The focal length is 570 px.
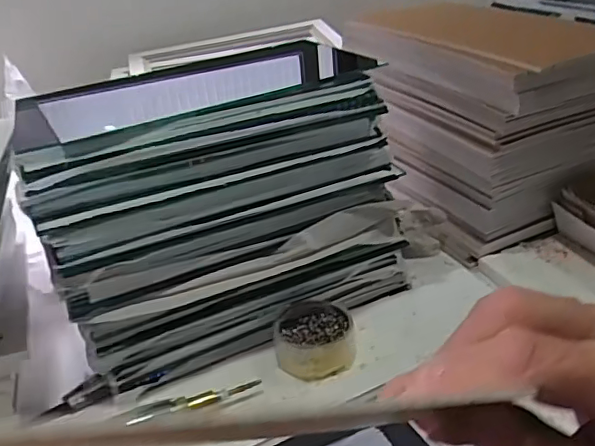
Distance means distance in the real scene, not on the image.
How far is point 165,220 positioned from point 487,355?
41.9cm

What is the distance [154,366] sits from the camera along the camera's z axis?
1.934ft

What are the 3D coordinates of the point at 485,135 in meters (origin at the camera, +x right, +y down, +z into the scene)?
(0.227, -0.106, 0.690)

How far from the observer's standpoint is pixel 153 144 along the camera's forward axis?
541mm

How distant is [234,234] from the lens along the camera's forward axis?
0.593 meters

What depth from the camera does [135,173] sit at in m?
0.533

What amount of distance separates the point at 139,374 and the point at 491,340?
0.471 metres

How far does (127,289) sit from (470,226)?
46.5cm

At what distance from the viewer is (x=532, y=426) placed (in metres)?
0.195

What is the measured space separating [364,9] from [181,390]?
92.5cm

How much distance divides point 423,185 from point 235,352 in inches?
15.83

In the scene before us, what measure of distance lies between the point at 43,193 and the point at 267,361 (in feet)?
0.922

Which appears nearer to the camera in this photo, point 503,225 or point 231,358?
point 231,358

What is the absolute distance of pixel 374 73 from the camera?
85.5 centimetres

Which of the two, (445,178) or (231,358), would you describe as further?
(445,178)

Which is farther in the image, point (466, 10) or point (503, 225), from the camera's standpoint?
point (466, 10)

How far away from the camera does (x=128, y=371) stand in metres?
0.582

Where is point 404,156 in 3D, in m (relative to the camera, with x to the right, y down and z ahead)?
(0.163, -0.102, 0.873)

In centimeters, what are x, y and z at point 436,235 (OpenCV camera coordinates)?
(20.3, 1.8, 83.6)

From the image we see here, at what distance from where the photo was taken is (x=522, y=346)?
183 millimetres

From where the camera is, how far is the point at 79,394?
621mm

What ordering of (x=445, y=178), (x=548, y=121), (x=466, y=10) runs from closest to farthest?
(x=548, y=121)
(x=445, y=178)
(x=466, y=10)

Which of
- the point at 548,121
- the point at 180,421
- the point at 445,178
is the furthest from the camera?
the point at 445,178
